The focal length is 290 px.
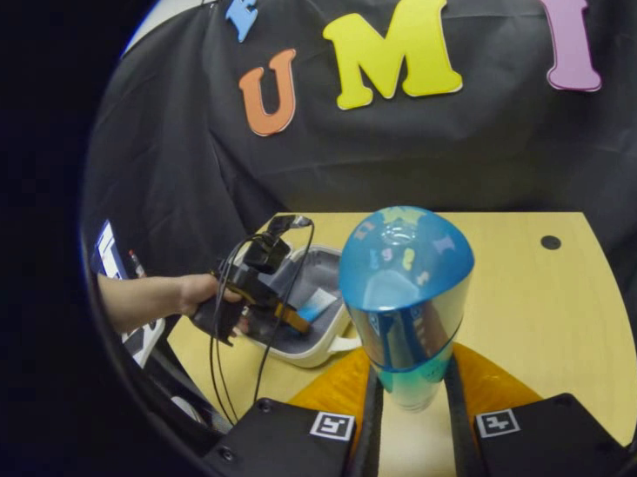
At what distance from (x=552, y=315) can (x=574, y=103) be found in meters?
0.585

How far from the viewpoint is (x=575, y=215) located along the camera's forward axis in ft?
1.810

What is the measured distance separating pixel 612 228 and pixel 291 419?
1001 mm

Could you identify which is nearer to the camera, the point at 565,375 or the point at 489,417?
the point at 489,417

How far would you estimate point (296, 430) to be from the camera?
0.069m

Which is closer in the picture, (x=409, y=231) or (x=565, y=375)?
(x=409, y=231)

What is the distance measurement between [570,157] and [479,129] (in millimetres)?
267

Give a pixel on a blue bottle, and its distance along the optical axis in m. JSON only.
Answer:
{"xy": [405, 297], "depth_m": 0.062}

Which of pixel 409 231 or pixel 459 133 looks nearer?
pixel 409 231

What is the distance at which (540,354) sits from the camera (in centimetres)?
33.5

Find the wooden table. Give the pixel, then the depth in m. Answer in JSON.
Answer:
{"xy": [551, 317], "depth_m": 0.378}

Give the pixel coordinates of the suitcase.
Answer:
[325, 340]

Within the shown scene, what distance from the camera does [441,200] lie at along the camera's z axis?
81.5cm

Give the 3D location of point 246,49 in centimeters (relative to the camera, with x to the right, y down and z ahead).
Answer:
(-33.2, -74.4, 80.0)

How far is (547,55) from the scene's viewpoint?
37.2cm

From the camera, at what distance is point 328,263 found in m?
0.711

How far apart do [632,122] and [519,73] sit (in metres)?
0.348

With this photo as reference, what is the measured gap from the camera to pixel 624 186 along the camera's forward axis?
433 millimetres

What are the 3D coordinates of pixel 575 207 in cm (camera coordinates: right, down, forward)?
(72.0, -11.1, 57.0)

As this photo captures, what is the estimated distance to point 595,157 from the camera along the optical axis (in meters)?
0.452
